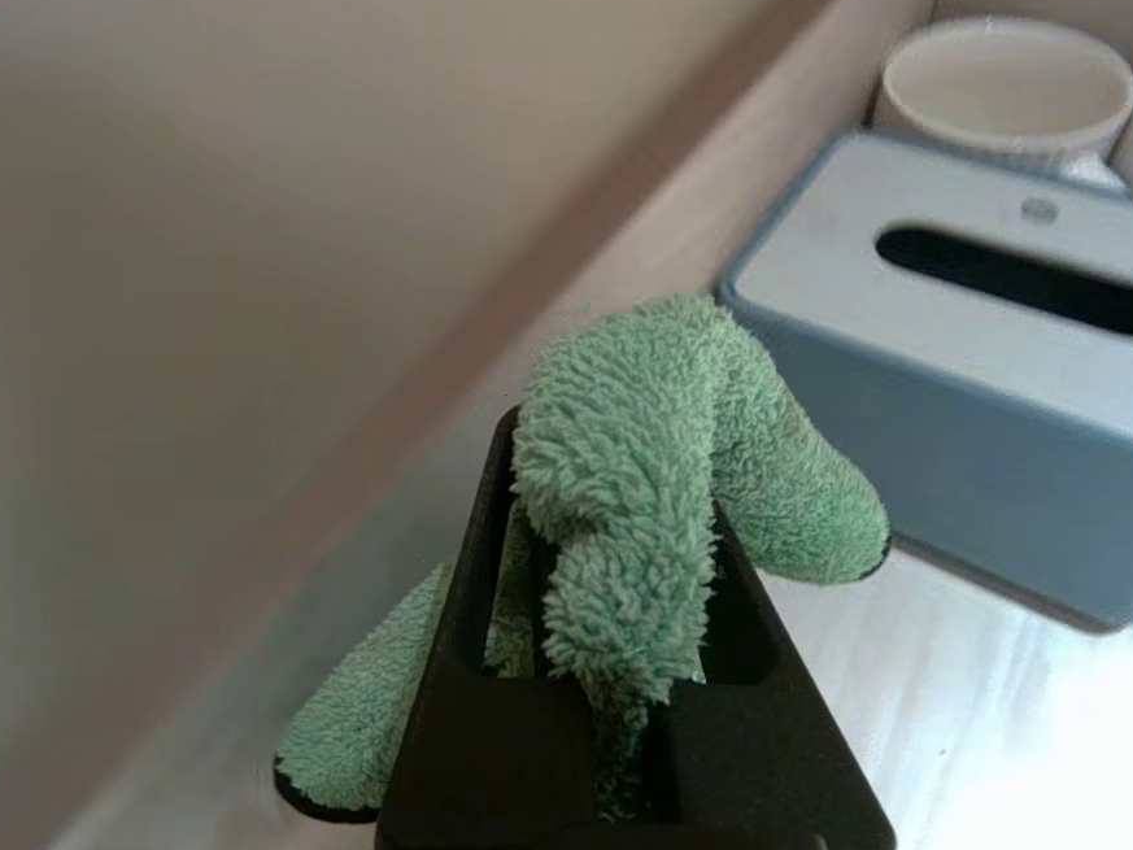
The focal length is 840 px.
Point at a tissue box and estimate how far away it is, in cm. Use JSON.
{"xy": [1027, 356], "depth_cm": 24.7}
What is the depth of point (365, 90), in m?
0.14
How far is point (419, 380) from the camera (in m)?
0.19
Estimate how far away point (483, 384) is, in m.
0.19
